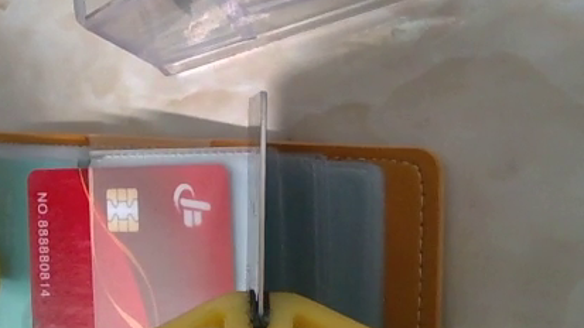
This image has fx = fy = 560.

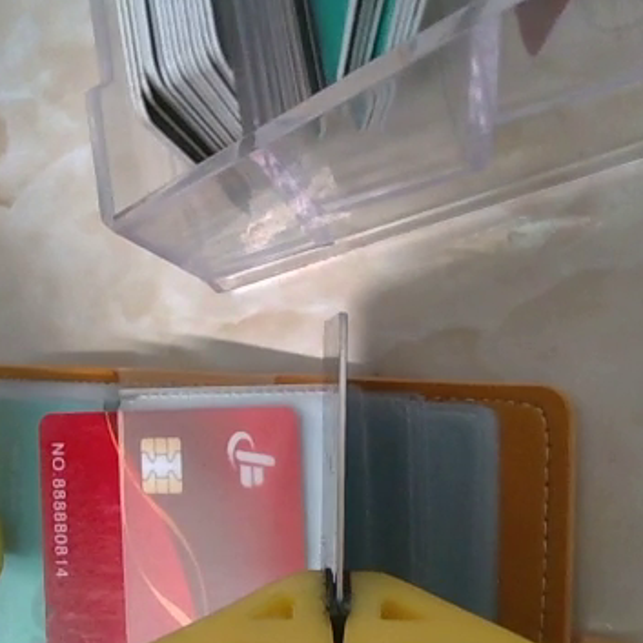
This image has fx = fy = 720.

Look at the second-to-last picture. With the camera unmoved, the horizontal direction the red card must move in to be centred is right.
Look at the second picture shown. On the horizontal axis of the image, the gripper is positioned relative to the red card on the right.
